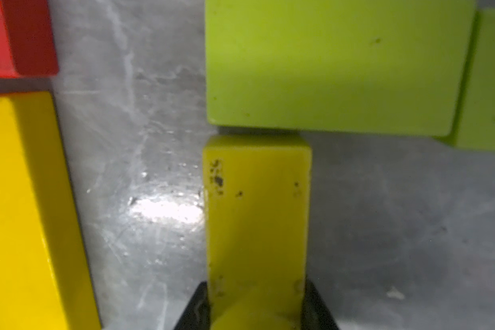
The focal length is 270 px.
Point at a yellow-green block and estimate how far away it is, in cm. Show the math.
Pixel: (341, 62)
Opposite edges: (206, 58), (464, 65)
Apparent size = sqrt((464 - 206)^2 + (65 - 58)^2) = 258 px
Actual size ≈ 5.8 cm
Distance from the camera = focal length * actual size / apparent size = 270 * 5.8 / 258 = 6.1 cm
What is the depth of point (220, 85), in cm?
6.6
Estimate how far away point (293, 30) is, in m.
0.06
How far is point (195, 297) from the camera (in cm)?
8.6
